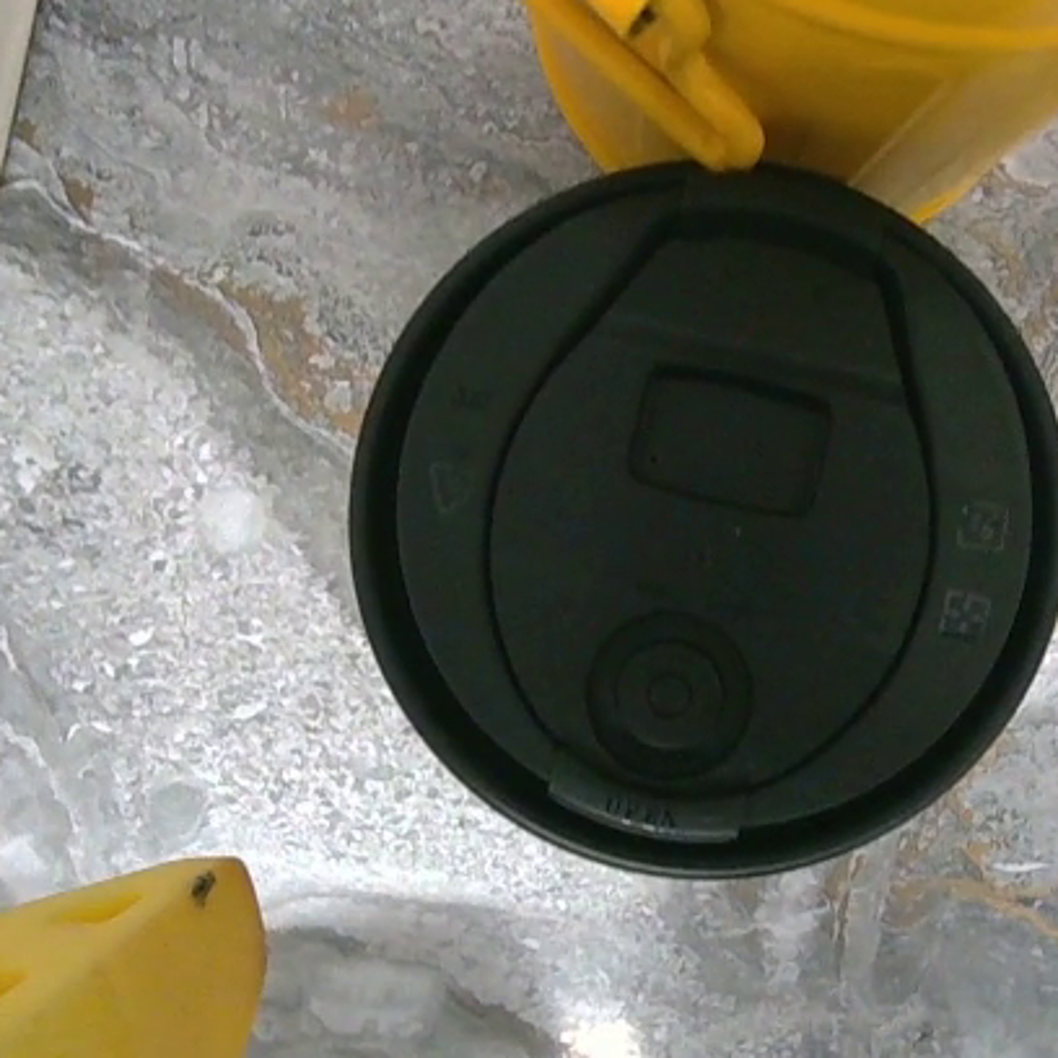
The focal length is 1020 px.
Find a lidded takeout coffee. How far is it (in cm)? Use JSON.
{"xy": [711, 514], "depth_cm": 11.2}
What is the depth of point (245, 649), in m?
0.181
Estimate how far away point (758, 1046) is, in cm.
19.4
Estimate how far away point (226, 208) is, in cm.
17.4
